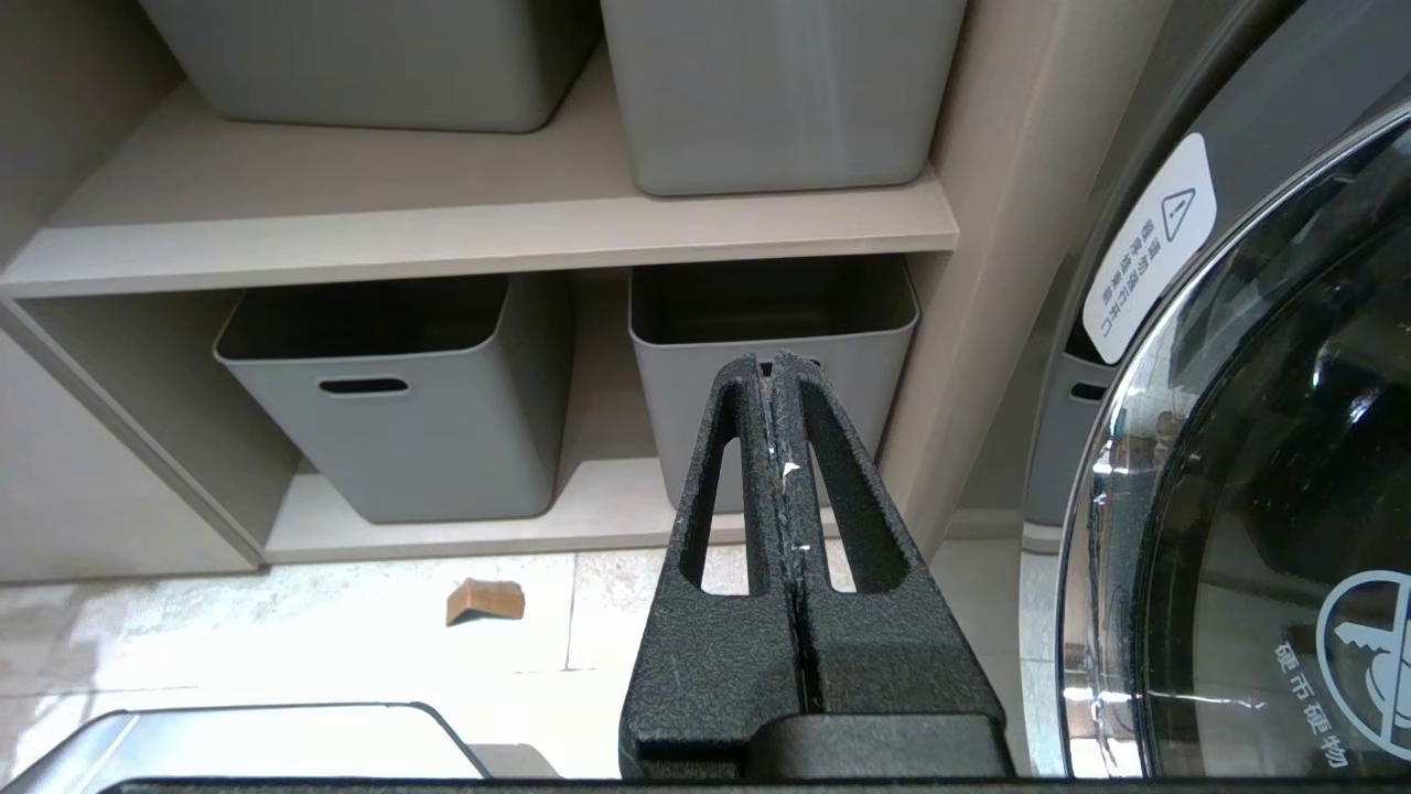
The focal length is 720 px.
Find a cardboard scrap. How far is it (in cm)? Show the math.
Location: (482, 599)
Edge pixels: (447, 603), (523, 596)
Apparent span = √((523 − 447)² + (603 − 596)²) = 76 px
Physical span ≈ 8.6 cm
Depth = focal length × physical span / apparent span = 720 × 8.6 / 76 = 81.5 cm
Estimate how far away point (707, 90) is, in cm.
48.4
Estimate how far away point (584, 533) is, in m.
0.84
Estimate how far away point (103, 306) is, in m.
0.61
